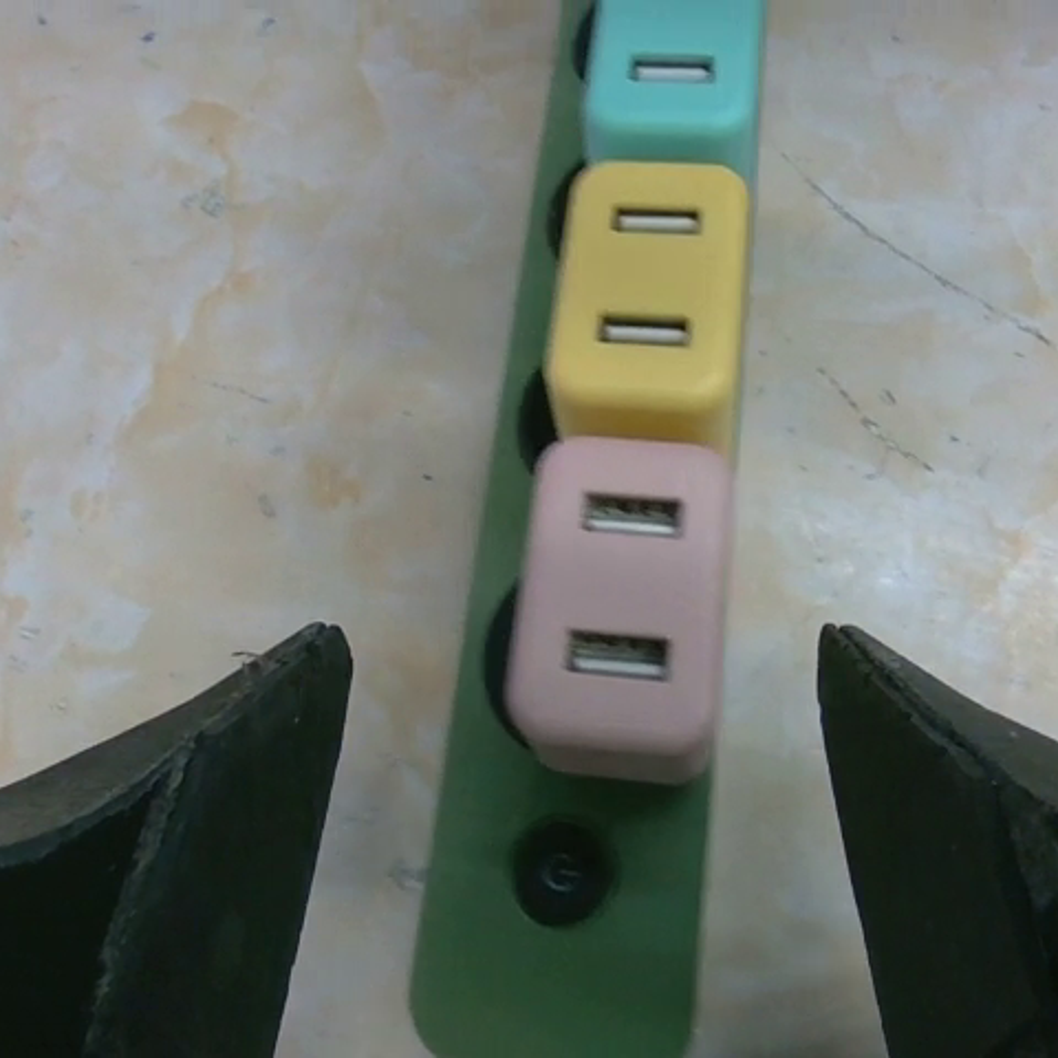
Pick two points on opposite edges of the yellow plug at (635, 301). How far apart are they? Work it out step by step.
Real span: about 2.6 cm
Endpoints: (556, 294), (743, 312)
Span in the image = sqrt((743 - 556)^2 + (312 - 294)^2) = 188 px
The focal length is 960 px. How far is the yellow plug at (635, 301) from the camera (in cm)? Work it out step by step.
Distance = focal length * real span / span in the image = 960 * 2.6 / 188 = 13.3 cm
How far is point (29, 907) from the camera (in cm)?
6.5
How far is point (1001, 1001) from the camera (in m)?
0.085
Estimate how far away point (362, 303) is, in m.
0.226
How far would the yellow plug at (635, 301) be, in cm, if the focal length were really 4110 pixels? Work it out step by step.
Distance = focal length * real span / span in the image = 4110 * 2.6 / 188 = 56.8 cm
